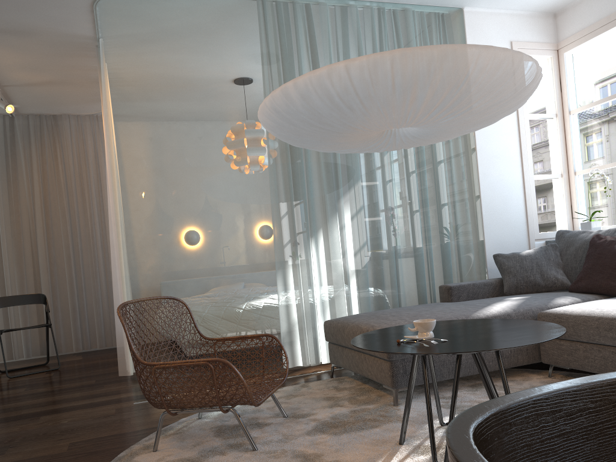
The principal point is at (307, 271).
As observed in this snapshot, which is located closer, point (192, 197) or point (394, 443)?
point (394, 443)

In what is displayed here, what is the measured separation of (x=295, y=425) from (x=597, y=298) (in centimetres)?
211

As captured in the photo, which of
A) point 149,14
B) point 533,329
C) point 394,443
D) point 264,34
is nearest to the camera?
point 533,329

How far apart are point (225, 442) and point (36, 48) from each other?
12.2ft

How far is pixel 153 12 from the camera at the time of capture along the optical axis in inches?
141

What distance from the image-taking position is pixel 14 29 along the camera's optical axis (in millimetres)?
4020

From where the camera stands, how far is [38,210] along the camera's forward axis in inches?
236

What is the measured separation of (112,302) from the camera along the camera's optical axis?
6.24m

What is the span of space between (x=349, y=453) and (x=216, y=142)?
2.38 metres

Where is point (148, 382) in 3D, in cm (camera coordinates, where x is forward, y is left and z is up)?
(240, 72, -50)

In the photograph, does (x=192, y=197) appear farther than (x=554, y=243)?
No

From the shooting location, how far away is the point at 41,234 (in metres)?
5.99

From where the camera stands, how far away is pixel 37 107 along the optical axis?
5824mm

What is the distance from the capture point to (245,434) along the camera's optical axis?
93.7 inches

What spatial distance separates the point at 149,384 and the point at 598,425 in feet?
7.94

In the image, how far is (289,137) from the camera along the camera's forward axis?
2.86 m

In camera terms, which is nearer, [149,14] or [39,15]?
[149,14]

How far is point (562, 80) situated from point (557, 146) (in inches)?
751

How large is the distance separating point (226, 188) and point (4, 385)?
277 cm

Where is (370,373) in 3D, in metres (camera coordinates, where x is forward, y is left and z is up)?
(3.10, -0.36, -0.60)

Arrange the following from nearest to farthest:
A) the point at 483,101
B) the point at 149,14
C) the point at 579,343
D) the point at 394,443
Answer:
the point at 394,443 → the point at 483,101 → the point at 579,343 → the point at 149,14

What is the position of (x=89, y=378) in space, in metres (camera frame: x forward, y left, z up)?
(4.61, 1.89, -0.93)

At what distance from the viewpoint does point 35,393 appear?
4201 mm
